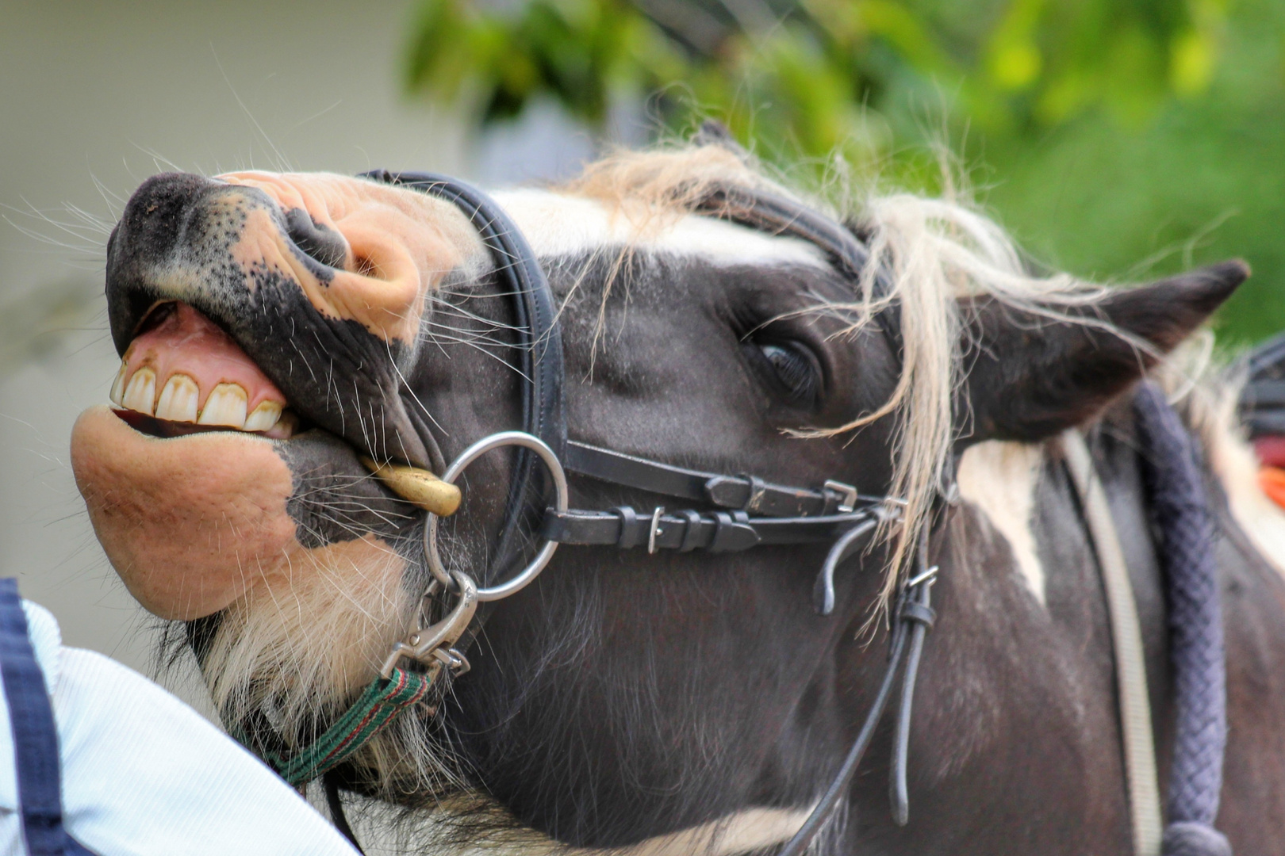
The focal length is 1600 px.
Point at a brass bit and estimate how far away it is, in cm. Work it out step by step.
Location: (416, 487)
Endpoints: (362, 460), (459, 506)
Apparent span = √((459 − 362)² + (506 − 460)²) = 107 px
Actual span ≈ 4.6 cm
Distance = focal length × actual span / apparent span = 1600 × 4.6 / 107 = 68.8 cm
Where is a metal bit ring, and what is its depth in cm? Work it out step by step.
Location: (455, 475)
Endpoints: (478, 599), (527, 434)
Apparent span = √((527 − 478)² + (599 − 434)²) = 172 px
Actual span ≈ 7.6 cm
Distance = focal length × actual span / apparent span = 1600 × 7.6 / 172 = 70.7 cm
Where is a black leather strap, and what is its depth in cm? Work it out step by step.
Location: (692, 529)
Endpoints: (542, 529), (872, 518)
Apparent span = √((872 − 542)² + (529 − 518)²) = 330 px
Actual span ≈ 15.6 cm
Distance = focal length × actual span / apparent span = 1600 × 15.6 / 330 = 75.6 cm
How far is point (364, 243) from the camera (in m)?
0.68
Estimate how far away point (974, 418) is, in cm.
85.0
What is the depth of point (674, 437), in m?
0.77
